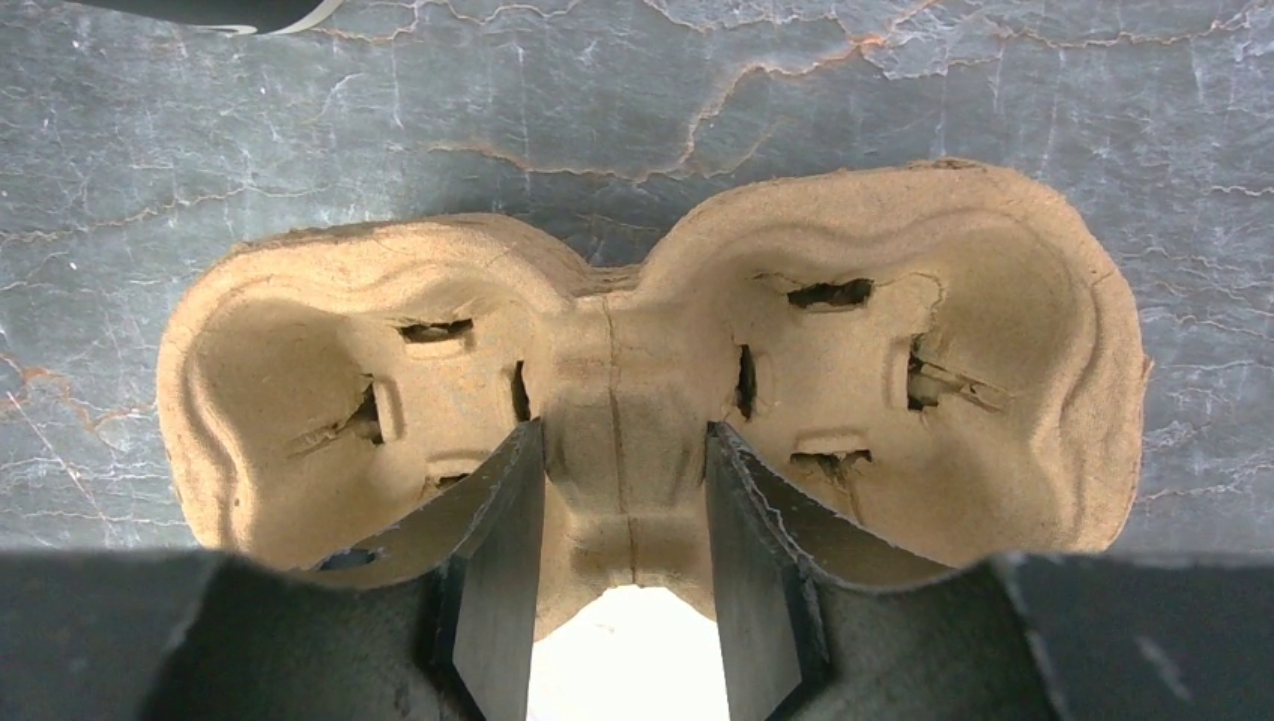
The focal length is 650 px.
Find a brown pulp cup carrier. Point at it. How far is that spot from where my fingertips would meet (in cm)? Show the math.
Where the fingertips would meet: at (626, 436), depth: about 15.0 cm
Brown pulp cup carrier: at (882, 314), depth: about 16.7 cm
Forward = object depth - fingertip depth = 16.7 - 15.0 = 1.7 cm
Right of the fingertips: about 6.6 cm
Down from the fingertips: about -2.9 cm
Distance = sqrt(forward^2 + right^2 + down^2) = sqrt(1.7^2 + 6.6^2 + (-2.9)^2) = 7.4 cm
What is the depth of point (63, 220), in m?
0.215
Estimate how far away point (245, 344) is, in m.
0.156
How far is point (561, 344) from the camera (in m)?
0.142
